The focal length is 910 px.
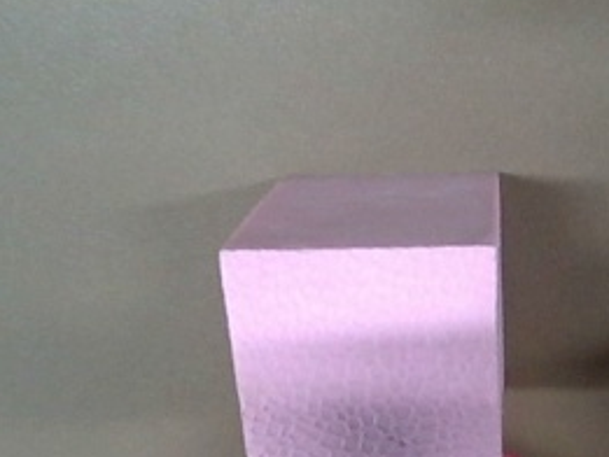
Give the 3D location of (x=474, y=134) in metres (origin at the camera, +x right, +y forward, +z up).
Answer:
(0.045, 0.236, 0.025)

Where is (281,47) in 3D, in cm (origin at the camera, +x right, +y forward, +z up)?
(-0.5, 24.0, 4.7)

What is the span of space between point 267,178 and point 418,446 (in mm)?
89

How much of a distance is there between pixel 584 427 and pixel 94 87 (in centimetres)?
16.9

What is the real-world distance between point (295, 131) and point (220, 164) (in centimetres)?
2.3

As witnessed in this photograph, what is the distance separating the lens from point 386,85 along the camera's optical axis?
237 mm

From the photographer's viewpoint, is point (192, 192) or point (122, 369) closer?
point (192, 192)

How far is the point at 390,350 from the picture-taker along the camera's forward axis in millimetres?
194

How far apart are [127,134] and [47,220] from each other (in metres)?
0.037

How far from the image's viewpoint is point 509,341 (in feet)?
0.829

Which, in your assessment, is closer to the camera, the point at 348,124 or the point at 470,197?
the point at 470,197

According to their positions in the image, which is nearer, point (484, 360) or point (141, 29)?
point (484, 360)

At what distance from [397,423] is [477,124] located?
0.273ft

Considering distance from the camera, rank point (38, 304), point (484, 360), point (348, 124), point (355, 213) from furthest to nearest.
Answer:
point (38, 304) > point (348, 124) > point (355, 213) > point (484, 360)

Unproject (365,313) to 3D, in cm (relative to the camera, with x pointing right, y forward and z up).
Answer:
(1.3, 19.3, -1.8)

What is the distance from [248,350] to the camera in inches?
7.94

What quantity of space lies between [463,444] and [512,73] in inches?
3.76

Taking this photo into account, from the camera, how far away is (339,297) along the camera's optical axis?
0.193 m

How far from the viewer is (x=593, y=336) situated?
247 mm

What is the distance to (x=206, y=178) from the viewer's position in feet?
0.840

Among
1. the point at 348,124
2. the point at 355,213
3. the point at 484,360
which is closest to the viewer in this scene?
the point at 484,360

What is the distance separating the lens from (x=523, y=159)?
0.236 metres

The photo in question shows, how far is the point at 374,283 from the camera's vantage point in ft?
0.623
